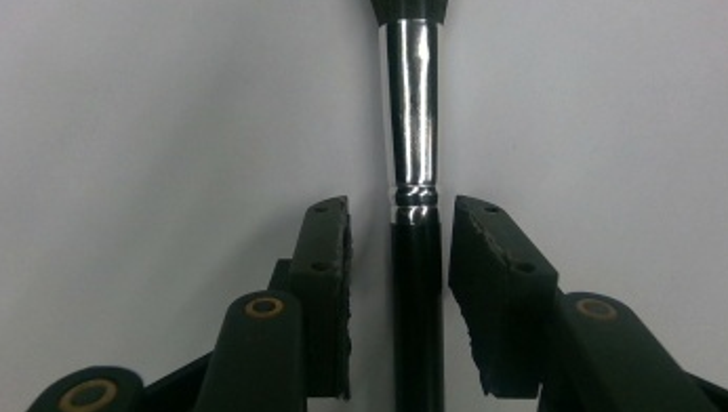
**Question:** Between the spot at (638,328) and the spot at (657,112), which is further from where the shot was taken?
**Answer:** the spot at (657,112)

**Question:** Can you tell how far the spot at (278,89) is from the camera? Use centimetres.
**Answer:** 11.6 centimetres

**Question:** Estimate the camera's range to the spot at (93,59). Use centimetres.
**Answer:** 11.6 centimetres

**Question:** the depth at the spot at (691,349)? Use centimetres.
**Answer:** 11.9 centimetres

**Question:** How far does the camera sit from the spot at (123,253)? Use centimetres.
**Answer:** 11.8 centimetres

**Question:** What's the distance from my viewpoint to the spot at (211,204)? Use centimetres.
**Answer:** 11.8 centimetres

